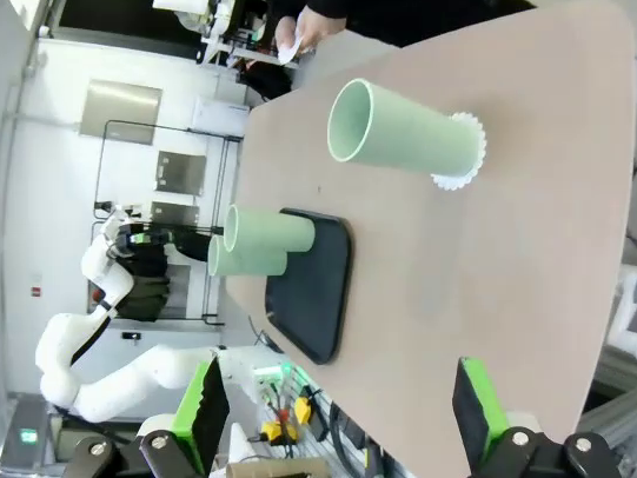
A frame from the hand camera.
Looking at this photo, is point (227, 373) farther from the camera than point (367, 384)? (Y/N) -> Y
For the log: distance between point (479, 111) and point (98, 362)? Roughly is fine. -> 4.5 m
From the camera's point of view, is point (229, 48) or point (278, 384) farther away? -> Point (229, 48)
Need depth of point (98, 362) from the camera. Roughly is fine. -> 3.9 m
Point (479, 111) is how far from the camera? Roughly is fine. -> 0.5 m
